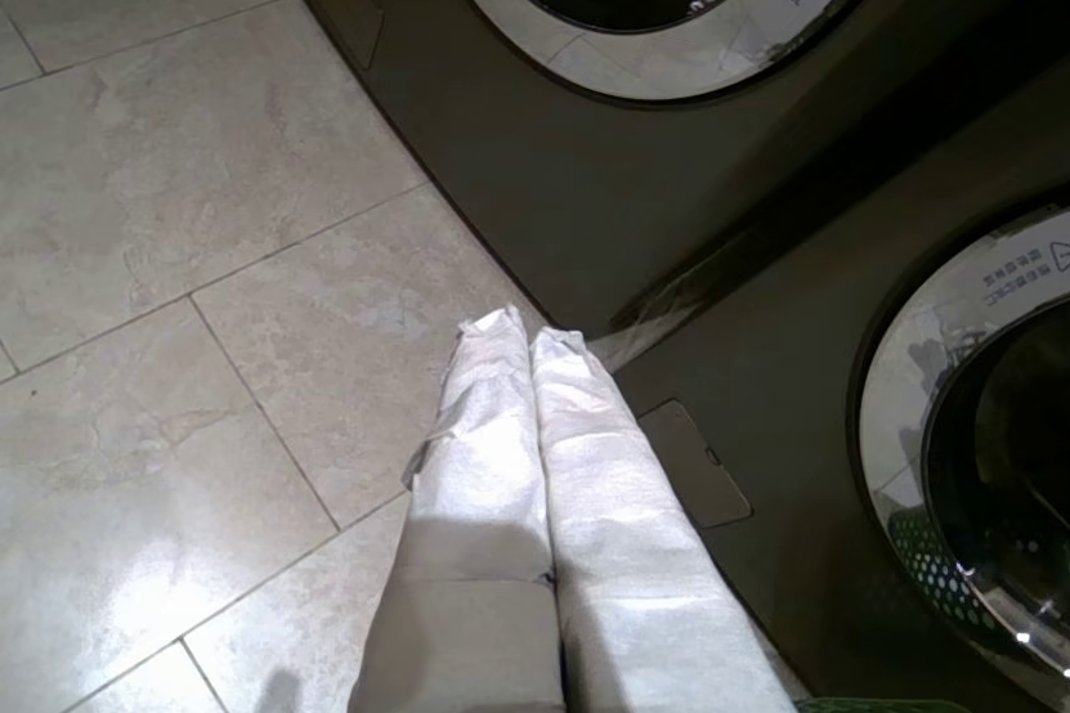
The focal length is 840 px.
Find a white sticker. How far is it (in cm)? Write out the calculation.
Location: (1042, 263)
Endpoints: (1015, 233), (1046, 301)
Size in pixels = sqrt((1046 - 1015)^2 + (301 - 233)^2) = 75 px
Real size ≈ 5.6 cm
Distance from the camera = focal length * real size / size in pixels = 840 * 5.6 / 75 = 62.7 cm
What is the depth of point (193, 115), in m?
1.08
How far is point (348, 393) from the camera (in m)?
1.03
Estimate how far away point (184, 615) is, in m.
0.90
